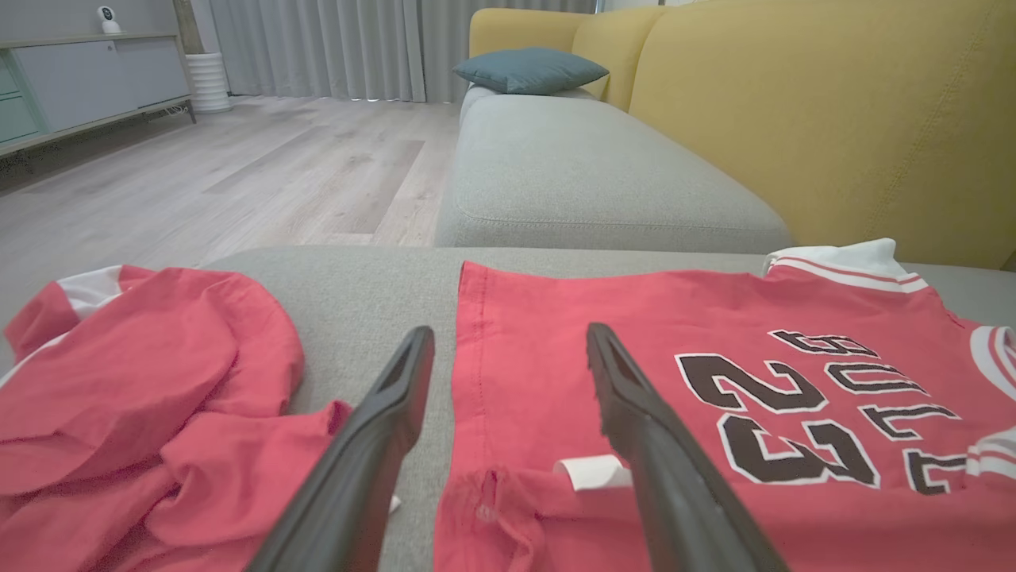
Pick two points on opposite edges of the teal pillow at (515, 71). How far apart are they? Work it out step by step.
Actual size ~ 64.8 cm
Endpoints: (454, 71), (608, 71)
Size in the image = 608 - 454 = 154 px
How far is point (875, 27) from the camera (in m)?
0.512
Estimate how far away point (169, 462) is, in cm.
15.4
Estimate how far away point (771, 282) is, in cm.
30.5
